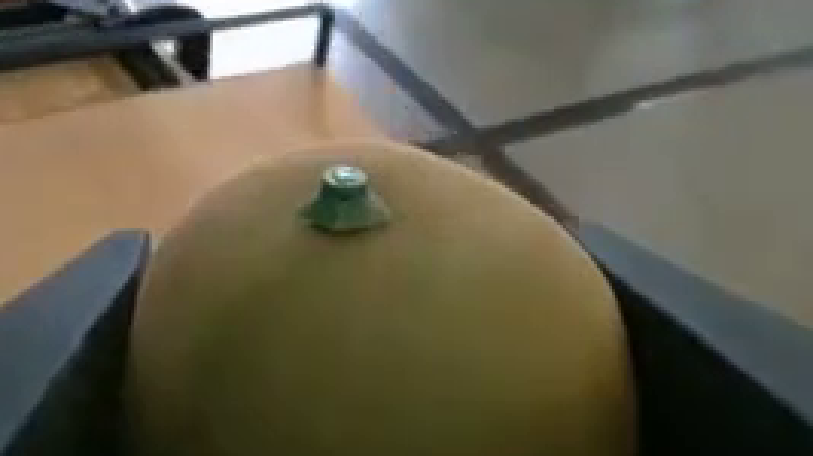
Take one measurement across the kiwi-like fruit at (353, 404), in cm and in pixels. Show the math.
Actual size ≈ 4.3 cm
Edges: (126, 404), (634, 404)
Size in pixels = 634 − 126 = 508 px
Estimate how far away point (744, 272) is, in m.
1.901
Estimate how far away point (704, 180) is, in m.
2.127
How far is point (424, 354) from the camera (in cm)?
7.7
